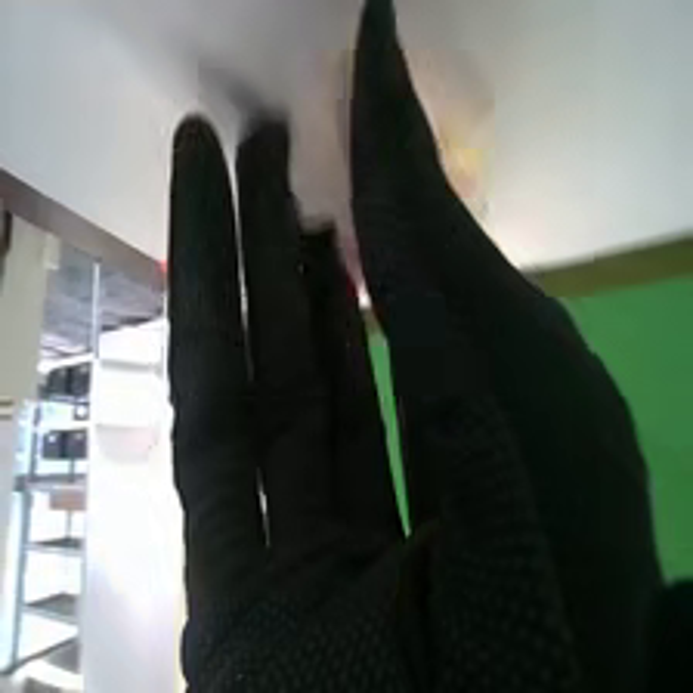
Along the depth axis, point (518, 249) lies beyond point (462, 97) by 8.5 cm.
The difference in camera distance, point (549, 187) minus point (471, 81), is 4.6 cm.
Point (499, 134) is at a depth of 13.3 cm.
The actual distance between point (549, 187) and point (471, 81) is close to 7.0 cm.
Measured from the camera, point (493, 88) is 11.7 cm away.
The vector from point (493, 88) to point (499, 134) has a length of 1.9 cm.
